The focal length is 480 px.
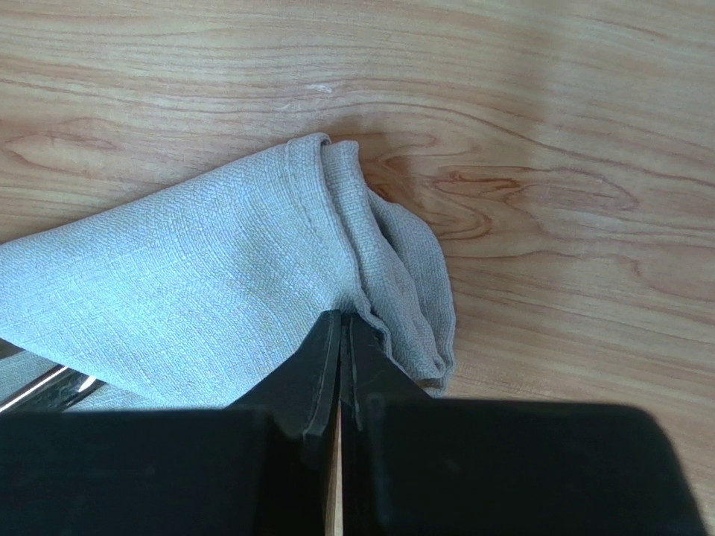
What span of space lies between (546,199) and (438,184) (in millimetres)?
30

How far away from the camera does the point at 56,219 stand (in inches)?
7.00

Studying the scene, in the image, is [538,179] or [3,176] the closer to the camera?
[538,179]

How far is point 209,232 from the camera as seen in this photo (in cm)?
15.5

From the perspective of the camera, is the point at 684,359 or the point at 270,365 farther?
the point at 270,365

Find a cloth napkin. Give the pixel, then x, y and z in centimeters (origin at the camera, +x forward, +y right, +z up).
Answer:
(205, 279), at (16.2, -5.2, -0.4)

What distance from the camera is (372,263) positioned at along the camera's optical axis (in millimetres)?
140

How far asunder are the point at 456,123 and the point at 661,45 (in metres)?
0.05

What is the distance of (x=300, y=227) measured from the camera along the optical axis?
0.14 metres

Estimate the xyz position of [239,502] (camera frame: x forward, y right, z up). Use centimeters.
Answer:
(3.3, -0.8, -1.6)

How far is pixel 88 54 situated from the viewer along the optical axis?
5.80 inches

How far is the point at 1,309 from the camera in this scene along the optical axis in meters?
0.18

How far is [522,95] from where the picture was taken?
124 mm

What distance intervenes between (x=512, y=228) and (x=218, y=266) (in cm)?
9.3

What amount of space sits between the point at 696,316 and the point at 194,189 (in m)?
0.15

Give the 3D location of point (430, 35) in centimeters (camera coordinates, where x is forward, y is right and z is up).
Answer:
(12.3, 1.9, 6.0)

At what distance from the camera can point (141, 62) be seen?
0.472 ft

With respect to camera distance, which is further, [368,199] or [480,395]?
[480,395]
